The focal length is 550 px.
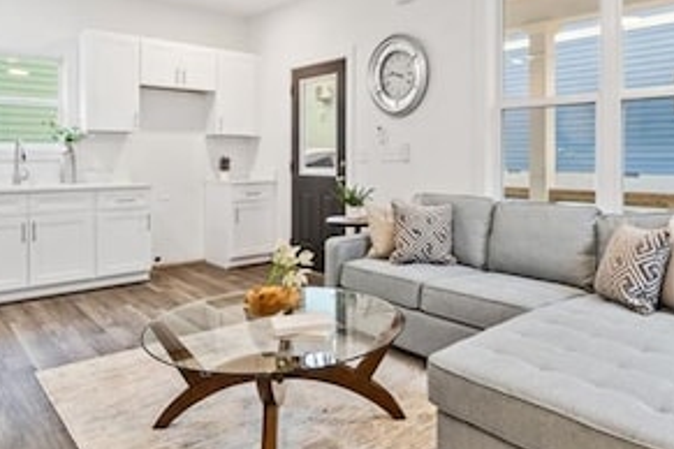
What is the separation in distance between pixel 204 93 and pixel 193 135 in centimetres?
47

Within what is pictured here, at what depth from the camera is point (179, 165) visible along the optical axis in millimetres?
6022

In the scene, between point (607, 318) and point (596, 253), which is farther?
point (596, 253)

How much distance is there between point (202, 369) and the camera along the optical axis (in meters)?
2.18

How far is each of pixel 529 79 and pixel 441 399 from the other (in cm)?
249

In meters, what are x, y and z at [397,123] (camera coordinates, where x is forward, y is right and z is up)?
(4.47, 0.52, 0.86)

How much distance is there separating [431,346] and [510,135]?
1.61 m

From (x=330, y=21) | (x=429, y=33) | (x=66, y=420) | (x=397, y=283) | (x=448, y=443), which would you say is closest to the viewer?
(x=448, y=443)

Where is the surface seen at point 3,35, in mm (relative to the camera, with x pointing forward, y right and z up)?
(4983, -2913, 1710)

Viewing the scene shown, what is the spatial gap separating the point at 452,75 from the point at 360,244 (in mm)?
1433

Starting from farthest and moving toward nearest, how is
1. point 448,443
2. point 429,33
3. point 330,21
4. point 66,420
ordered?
point 330,21 → point 429,33 → point 66,420 → point 448,443

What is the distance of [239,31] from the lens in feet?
20.6

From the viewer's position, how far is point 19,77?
5.16m

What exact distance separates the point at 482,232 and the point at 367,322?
119 centimetres

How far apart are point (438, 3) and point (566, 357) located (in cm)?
303

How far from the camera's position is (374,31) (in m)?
4.60

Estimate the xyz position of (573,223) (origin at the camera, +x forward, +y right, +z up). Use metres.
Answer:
(2.98, 1.33, 0.02)

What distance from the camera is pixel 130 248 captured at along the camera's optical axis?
5.17 m

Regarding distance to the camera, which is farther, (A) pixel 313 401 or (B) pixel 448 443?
(A) pixel 313 401

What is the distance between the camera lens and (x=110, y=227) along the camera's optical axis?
5052mm

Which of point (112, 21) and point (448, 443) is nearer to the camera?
point (448, 443)

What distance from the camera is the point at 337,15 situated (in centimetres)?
501

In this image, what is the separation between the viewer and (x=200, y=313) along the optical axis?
2.85 meters
